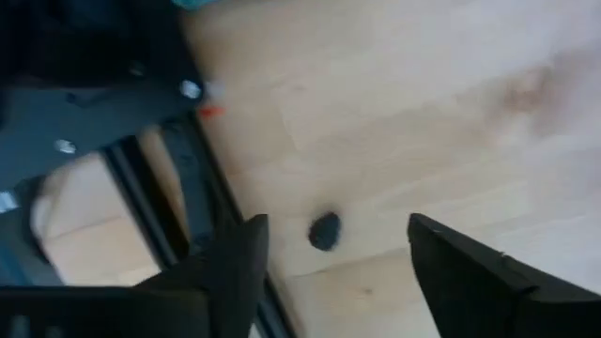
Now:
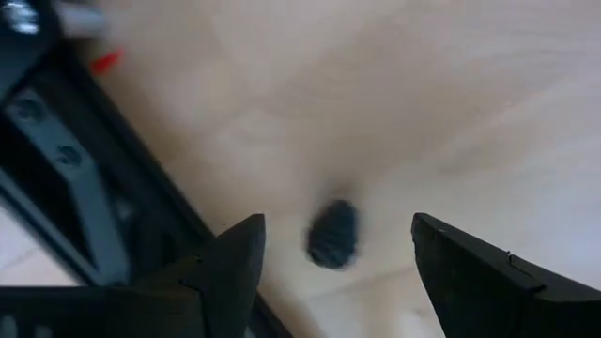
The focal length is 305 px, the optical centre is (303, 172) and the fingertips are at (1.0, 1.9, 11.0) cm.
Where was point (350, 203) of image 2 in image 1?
[335, 213]
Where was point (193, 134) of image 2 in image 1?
[250, 162]
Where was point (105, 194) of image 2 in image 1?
[203, 188]
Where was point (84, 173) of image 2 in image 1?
[192, 173]
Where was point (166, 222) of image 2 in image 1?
[225, 211]
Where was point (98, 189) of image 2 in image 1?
[199, 184]
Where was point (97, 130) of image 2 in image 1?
[203, 150]
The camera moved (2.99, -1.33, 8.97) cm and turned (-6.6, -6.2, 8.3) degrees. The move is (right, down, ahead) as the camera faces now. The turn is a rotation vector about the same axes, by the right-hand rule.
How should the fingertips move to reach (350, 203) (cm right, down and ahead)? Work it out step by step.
Same point in image 1: (335, 213)
Lens distortion: small
Without the rotation = (335, 213) rotated by (6.6, 6.2, -8.3) degrees = (372, 171)
Shift in y = 171 - 203 = -32 px
Pixels from centre = 171 - 172 = -1 px
Depth = (focal length * move down - pixels from centre * move ahead) / shift = (305 * (-1.33) - (-1) * 8.97) / (-32) = (-405.65 - (-8.97)) / (-32) = -396.68 / (-32) = 12.4 cm
Right of the camera = (x - centre x) * depth / focal length = (350 - 303) * 12.4 / 305 = 1.9 cm
Down from the camera = (y - centre y) * depth / focal length = (203 - 172) * 12.4 / 305 = 1.3 cm
Offset = (right, down, depth) - fingertips = (1.9, 1.3, 12.4) - (1.0, 1.9, 11.0) = (0.9, -0.6, 1.4) cm
If I closed now, would that point be between the fingertips? no
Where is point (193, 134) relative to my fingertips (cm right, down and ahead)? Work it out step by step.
Same point in image 1: (250, 162)
Lens distortion: small
Without the rotation = (250, 162) rotated by (6.6, 6.2, -8.3) degrees = (280, 132)
Shift in x = 280 - 193 = 87 px
Pixels from centre = 280 - 303 = -23 px
Depth = (focal length * move right - pixels from centre * move ahead) / shift = (305 * 2.99 - (-23) * 8.97) / 87 = (911.95 - (-206.31)) / 87 = 1118.26 / 87 = 12.9 cm
Right of the camera = (x - centre x) * depth / focal length = (193 - 303) * 12.9 / 305 = -4.7 cm
Down from the camera = (y - centre y) * depth / focal length = (134 - 172) * 12.9 / 305 = -1.6 cm
Offset = (right, down, depth) - fingertips = (-4.7, -1.6, 12.9) - (1.0, 1.9, 11.0) = (-5.7, -3.5, 1.9) cm
If I closed now, would that point be between the fingertips? no
